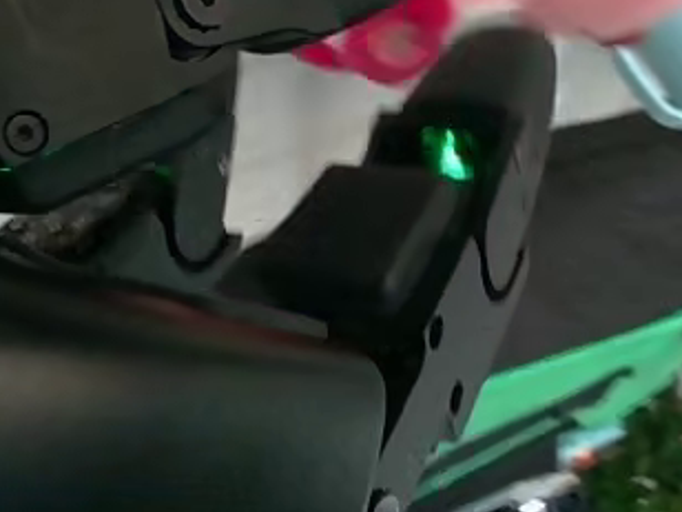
I need the actual distance from the point at (100, 473) to the point at (52, 473), not the on-screen one.
0.4cm.
the depth at the point at (52, 473)?
A) 6.2cm
B) 3.9cm
A) 6.2cm
Camera distance of the point at (658, 355)?
A) 112.4cm
B) 69.2cm
A) 112.4cm
what is distance of the point at (100, 473) to the camera
A) 3.1cm
B) 6.5cm
C) 13.4cm
B) 6.5cm
Is the point at (585, 397) in excess of 200cm from the lens?
A) Yes
B) No
B) No
